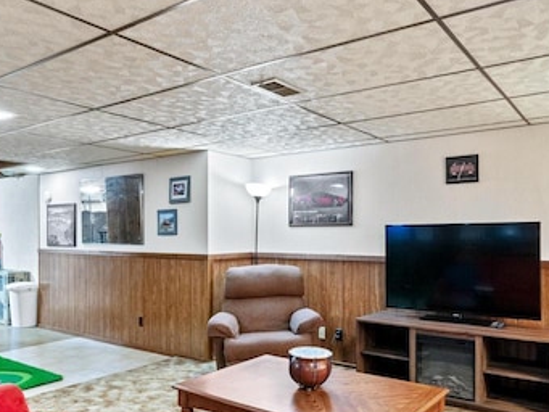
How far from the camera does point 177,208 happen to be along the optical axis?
17.6ft

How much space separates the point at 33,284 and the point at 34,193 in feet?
4.11

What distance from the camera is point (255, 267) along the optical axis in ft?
15.3

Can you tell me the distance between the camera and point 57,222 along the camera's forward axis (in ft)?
22.3

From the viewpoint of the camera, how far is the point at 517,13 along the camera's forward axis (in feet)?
5.93

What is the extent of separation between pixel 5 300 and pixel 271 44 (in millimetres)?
6417

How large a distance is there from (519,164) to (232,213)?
9.58ft

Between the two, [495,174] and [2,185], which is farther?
[2,185]

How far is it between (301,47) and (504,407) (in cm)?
283

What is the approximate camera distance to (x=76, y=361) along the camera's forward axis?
5.10 meters

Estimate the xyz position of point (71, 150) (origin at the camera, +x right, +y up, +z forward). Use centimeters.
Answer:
(-199, 54, 517)

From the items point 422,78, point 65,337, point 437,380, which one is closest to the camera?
point 422,78

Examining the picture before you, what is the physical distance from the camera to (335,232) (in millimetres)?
4767

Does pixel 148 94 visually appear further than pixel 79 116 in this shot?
No

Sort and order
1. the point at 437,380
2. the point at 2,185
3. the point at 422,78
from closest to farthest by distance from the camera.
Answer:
the point at 422,78
the point at 437,380
the point at 2,185

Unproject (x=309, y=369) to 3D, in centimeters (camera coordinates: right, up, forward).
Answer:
(19, -83, 239)

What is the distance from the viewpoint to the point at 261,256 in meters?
5.40

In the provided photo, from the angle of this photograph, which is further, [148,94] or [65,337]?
[65,337]

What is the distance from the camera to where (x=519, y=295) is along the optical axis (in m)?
3.33

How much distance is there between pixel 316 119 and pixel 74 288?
436cm

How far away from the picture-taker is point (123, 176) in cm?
591

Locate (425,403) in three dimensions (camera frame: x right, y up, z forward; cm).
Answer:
(73, -94, 216)

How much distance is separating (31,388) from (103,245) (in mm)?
2211
